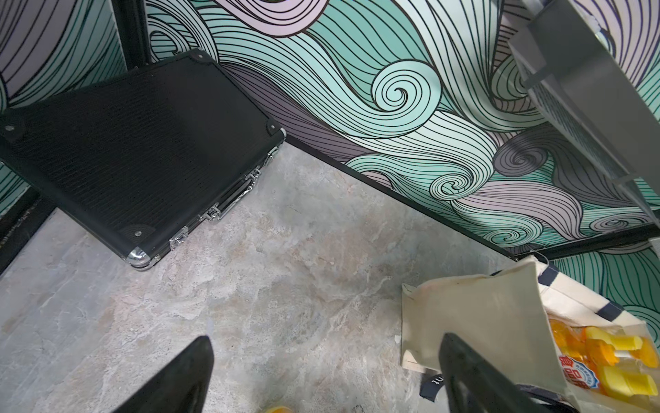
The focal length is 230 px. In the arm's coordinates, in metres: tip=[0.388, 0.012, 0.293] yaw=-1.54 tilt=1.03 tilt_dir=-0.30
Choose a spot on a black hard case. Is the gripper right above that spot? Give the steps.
Black hard case: pixel (143, 150)
Where the gripper would land: (227, 340)
Error right in the picture: about -0.149 m
Error up in the picture: about 0.204 m
Picture right, in the arm's axes = (cos(yaw), sin(yaw)) = (cos(-1.54), sin(-1.54)) = (0.031, -1.000)
Picture up, in the arm's axes = (-sin(yaw), cos(yaw)) = (1.000, 0.031)
Move = error right * picture right + error up * picture up = -0.149 * (0.031, -1.000) + 0.204 * (1.000, 0.031) = (0.199, 0.155) m
Target = tip + move = (0.388, 0.012) + (0.199, 0.155) = (0.587, 0.167) m
Distance to move = sqrt(0.199^2 + 0.155^2) = 0.252 m
Lined up (within 0.02 m)? 0.252 >= 0.02, so no
